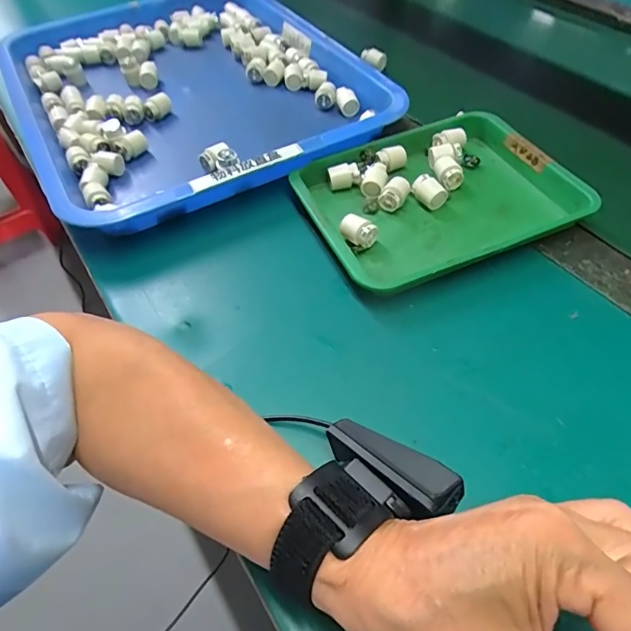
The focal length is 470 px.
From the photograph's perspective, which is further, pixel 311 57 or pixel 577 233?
pixel 311 57

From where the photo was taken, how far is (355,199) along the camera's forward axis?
42.3 centimetres

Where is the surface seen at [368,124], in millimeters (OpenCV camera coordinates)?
(49, -176, 433)

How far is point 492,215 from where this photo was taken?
39.9 centimetres

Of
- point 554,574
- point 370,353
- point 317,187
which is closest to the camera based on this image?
point 554,574

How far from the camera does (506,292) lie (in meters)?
0.348

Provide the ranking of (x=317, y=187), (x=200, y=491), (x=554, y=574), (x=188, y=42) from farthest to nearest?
(x=188, y=42) > (x=317, y=187) > (x=200, y=491) > (x=554, y=574)

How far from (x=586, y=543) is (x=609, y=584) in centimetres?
1.2

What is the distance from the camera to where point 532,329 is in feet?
1.071

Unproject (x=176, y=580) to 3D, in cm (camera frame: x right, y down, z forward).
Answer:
(-16.4, 31.2, 55.1)

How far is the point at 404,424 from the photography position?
0.967 feet

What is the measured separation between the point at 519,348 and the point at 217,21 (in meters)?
0.584

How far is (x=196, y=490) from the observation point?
0.210 metres

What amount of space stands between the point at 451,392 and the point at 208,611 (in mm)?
440

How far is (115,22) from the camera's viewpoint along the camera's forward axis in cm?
65.1

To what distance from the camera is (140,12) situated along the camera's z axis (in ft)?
2.103

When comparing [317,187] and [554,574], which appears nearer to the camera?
[554,574]

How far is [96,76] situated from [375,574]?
0.646 metres

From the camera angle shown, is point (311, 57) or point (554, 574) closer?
point (554, 574)

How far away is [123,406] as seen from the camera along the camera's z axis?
233mm

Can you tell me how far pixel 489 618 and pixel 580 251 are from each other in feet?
1.008

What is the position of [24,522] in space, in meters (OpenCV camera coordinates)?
(-0.123, 0.088, 0.198)

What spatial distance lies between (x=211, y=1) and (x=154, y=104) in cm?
25.5
